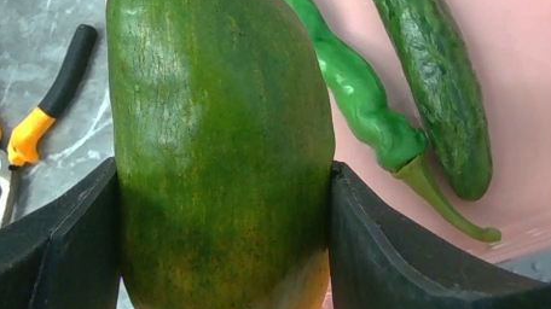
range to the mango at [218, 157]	11.4 centimeters.
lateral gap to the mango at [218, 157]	0.1 centimeters left.
